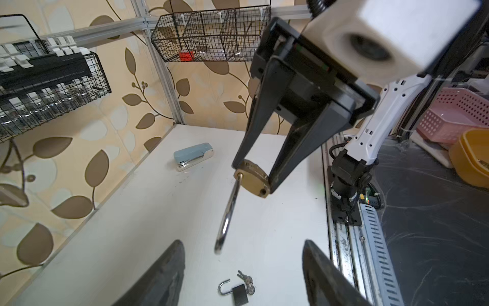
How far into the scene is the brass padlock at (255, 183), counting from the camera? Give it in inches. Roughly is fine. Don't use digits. five inches
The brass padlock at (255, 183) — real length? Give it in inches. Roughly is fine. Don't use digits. one inch
